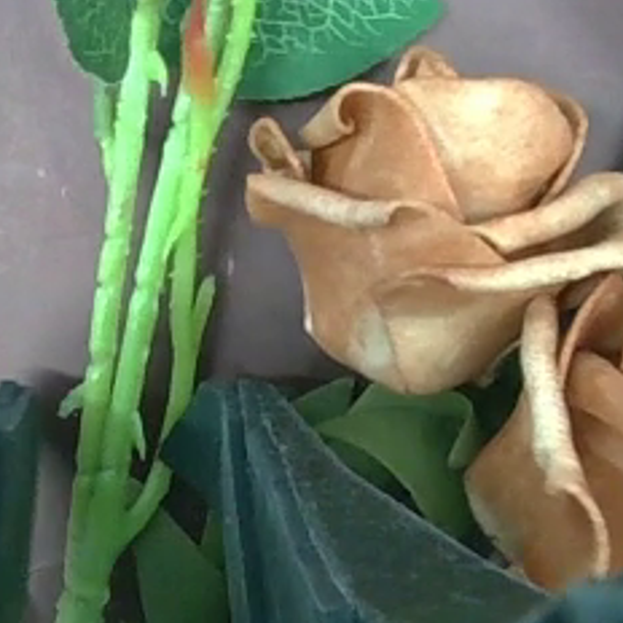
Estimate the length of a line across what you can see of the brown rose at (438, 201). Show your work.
Real span ≈ 3.8 cm
Endpoints: (304, 292), (578, 108)
Apparent span = sqrt((578 - 304)^2 + (292 - 108)^2) = 330 px
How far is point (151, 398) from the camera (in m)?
0.14
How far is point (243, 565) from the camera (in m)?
0.12
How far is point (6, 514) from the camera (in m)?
0.13
